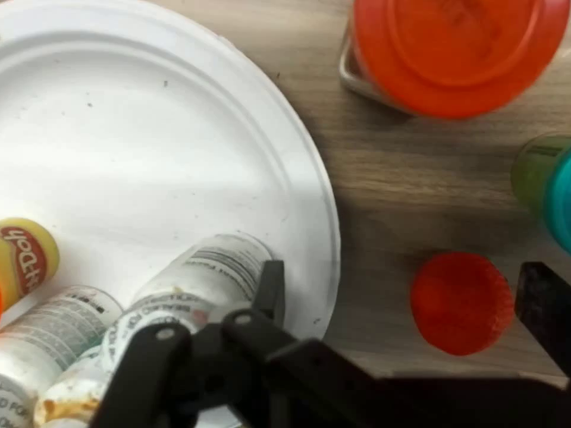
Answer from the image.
The scene depth at the plushie is 17.9 cm.
Width-wise, the plushie comes in at 4.3 cm.
